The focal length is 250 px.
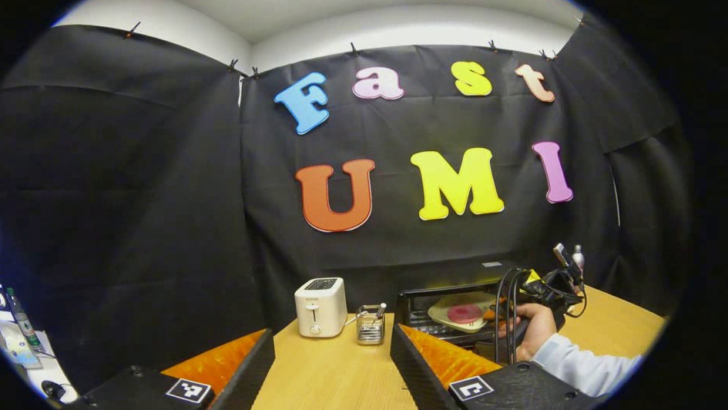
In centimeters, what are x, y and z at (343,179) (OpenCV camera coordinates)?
(-7.9, -11.0, 94.4)

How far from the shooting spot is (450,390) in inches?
2.43

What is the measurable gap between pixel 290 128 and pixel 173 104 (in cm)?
52.0

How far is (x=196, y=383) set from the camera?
0.051 metres

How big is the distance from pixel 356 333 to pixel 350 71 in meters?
1.206

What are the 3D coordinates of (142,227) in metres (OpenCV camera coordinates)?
(-0.649, 0.059, 0.507)

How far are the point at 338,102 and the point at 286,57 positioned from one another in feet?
2.643

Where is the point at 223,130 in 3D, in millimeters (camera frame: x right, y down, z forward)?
(-558, -362, 849)

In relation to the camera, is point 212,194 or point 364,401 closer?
point 364,401

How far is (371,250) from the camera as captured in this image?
880 millimetres

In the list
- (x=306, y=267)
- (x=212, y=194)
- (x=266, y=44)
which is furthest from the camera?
(x=266, y=44)

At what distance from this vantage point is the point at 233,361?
84 mm

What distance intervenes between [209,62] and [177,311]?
1.184 metres

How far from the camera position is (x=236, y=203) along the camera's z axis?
0.862 meters

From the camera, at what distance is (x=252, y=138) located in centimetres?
95.0

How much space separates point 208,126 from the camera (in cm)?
78.0

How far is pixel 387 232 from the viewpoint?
889 mm

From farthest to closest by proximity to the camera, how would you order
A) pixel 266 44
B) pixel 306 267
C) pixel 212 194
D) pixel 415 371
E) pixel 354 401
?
pixel 266 44, pixel 306 267, pixel 212 194, pixel 354 401, pixel 415 371

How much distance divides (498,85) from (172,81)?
1407 mm

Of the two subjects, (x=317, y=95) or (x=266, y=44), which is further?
(x=266, y=44)

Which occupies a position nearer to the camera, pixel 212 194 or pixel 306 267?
pixel 212 194

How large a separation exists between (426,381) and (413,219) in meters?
0.824

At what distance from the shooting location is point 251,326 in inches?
30.64
